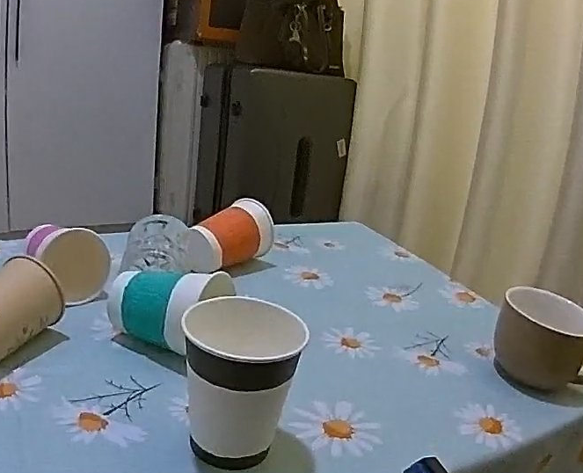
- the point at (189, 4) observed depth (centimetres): 153
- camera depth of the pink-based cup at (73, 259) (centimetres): 48
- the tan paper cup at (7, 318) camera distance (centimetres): 36
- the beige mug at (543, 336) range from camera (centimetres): 44
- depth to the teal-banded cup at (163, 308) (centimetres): 41
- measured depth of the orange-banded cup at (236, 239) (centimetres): 60
